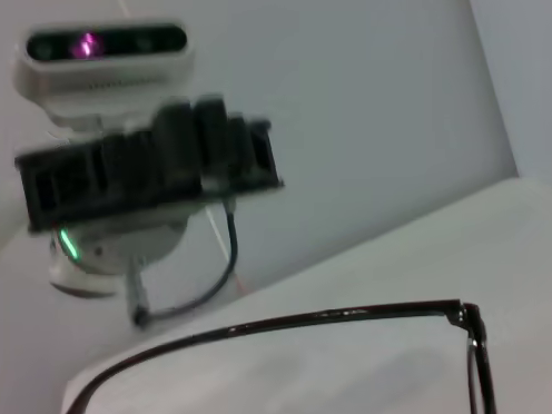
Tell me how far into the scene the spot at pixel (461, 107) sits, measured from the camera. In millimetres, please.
approx. 849 mm

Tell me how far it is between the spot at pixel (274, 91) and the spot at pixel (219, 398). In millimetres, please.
approx. 375 mm

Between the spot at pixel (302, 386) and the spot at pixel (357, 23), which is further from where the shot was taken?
the spot at pixel (357, 23)

